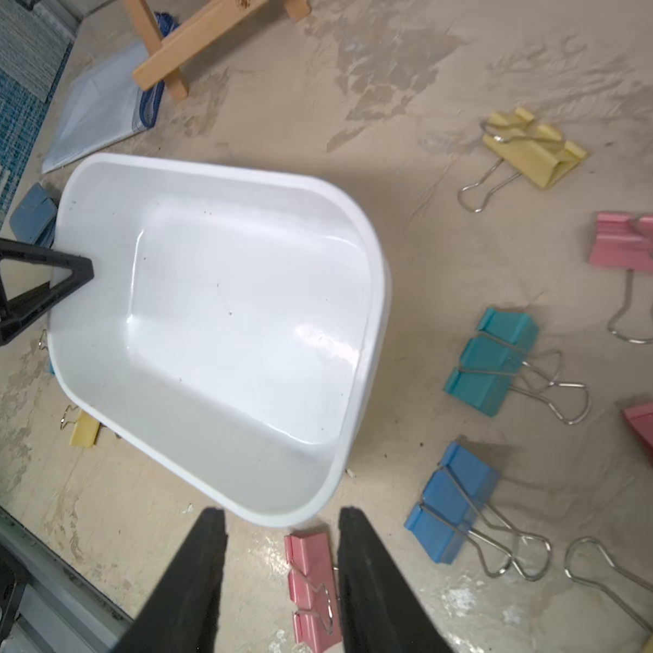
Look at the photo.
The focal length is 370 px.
If you want to line up with the yellow binder clip at pixel (531, 146), is it a left or a right move? -> Right.
What's the spacing between the jaw tips and the blue clip at pixel (444, 515)? -> 131mm.
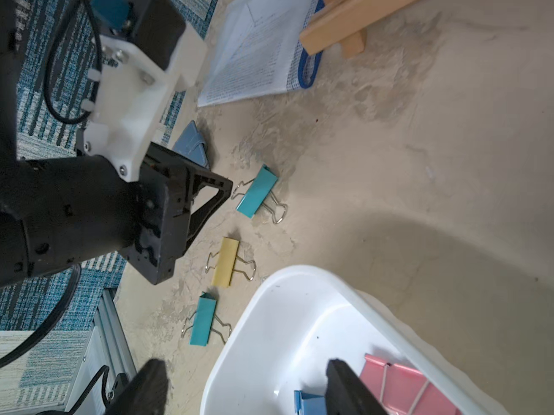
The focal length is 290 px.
If you want to line up with the teal clip at pixel (200, 328), is it a left or a right move? -> Left.
What's the spacing between the jaw tips and the blue clip at pixel (254, 198)? -> 217mm.
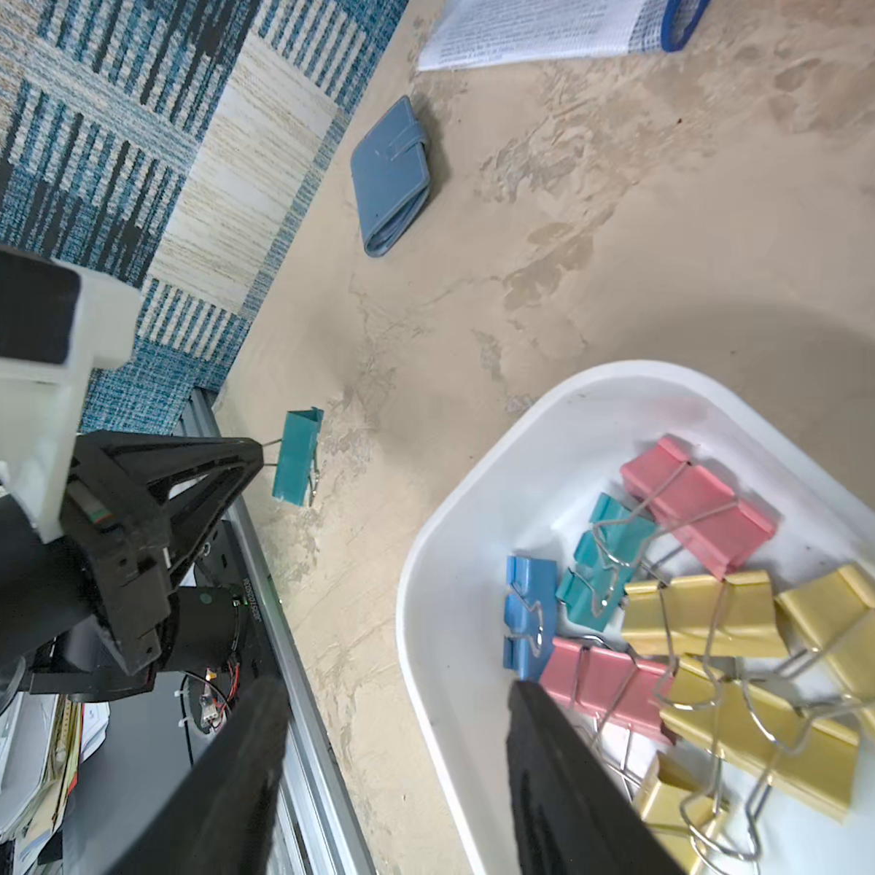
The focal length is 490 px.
If you want to line up with the pink clip at pixel (687, 494), is it a left or a right move? -> Right.
What's the spacing between the jaw tips and the teal binder clip at pixel (294, 484)? -> 183mm.
